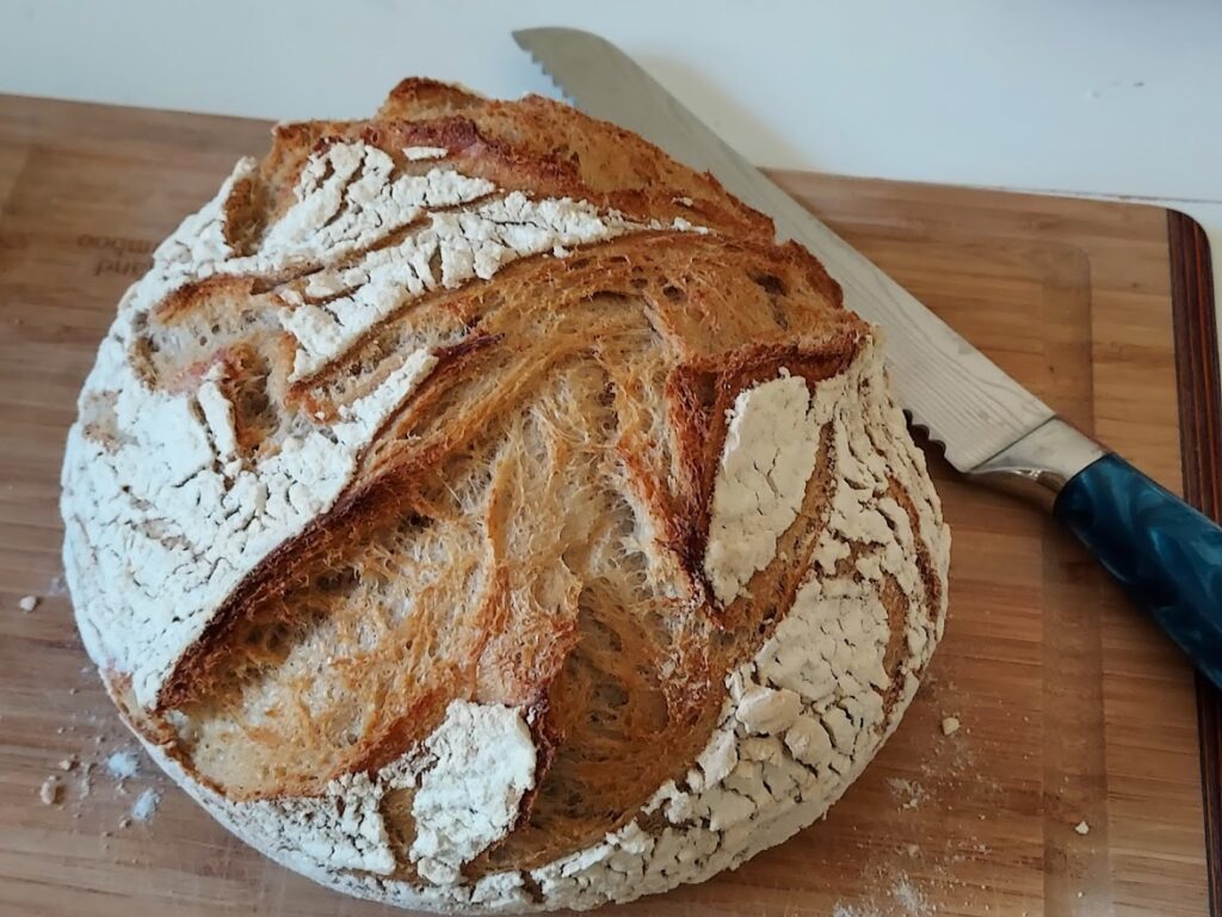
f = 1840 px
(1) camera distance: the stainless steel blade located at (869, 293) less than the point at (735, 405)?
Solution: No
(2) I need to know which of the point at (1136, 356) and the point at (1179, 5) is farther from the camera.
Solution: point at (1179, 5)
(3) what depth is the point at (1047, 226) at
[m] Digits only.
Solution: 0.580
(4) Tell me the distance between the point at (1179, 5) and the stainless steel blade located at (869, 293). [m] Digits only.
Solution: 0.211
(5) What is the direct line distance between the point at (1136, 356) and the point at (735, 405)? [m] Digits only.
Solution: 0.175
